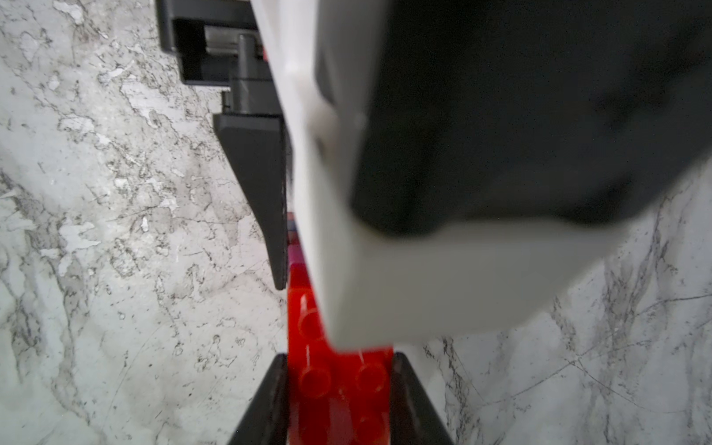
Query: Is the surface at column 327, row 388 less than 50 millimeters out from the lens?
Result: No
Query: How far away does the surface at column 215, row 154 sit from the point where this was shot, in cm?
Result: 15.0 centimeters, roughly.
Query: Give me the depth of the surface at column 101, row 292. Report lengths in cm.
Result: The camera is 15.1 centimeters from the surface at column 101, row 292.
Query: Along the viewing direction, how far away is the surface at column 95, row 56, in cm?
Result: Roughly 12.7 centimeters.
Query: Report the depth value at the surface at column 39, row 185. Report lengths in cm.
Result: Close to 13.3 centimeters.
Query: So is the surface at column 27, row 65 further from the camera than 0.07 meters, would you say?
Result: Yes
